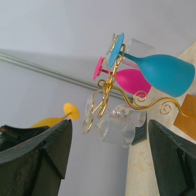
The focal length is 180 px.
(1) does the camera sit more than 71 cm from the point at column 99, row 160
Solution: yes
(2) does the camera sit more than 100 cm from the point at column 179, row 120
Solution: no
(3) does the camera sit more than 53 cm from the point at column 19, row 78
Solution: yes
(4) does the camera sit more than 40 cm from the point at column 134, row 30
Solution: yes
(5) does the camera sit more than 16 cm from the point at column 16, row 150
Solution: no
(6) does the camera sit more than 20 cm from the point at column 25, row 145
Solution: no
